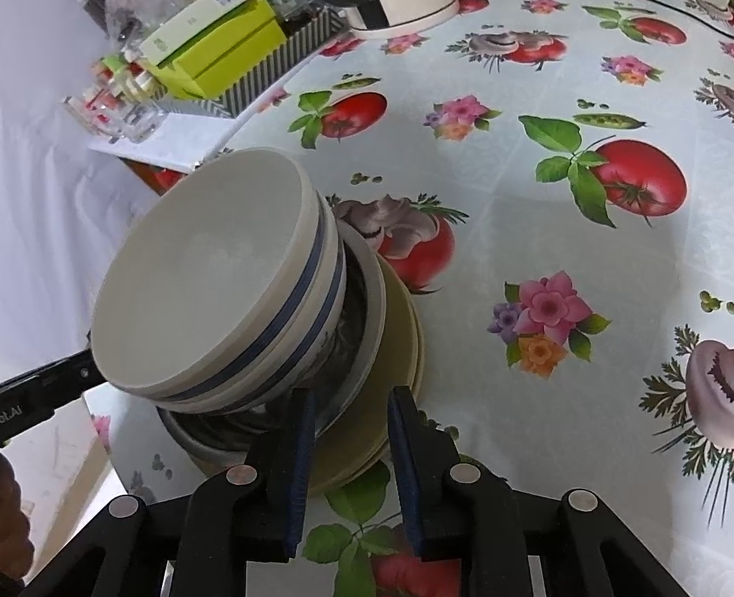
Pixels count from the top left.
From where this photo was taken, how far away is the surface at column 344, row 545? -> It's roughly 16.5 centimeters from the lens.
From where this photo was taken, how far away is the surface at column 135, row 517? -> It's roughly 6.0 centimeters from the lens.
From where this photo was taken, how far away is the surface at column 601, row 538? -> It's roughly 5.4 centimeters from the lens.
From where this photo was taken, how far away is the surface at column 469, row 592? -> It's roughly 4.8 centimeters from the lens.
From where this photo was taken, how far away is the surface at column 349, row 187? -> It's roughly 28.0 centimeters from the lens.
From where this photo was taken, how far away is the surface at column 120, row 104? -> It's roughly 52.9 centimeters from the lens.
